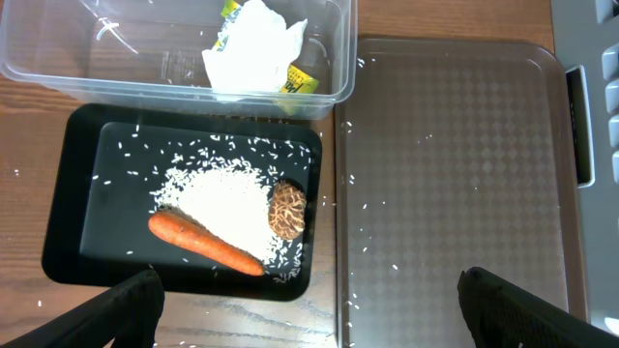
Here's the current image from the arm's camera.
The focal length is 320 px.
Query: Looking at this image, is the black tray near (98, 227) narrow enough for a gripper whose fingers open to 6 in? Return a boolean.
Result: False
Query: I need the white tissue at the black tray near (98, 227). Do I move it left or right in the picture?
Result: Left
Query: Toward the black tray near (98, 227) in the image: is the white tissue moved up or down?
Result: Down
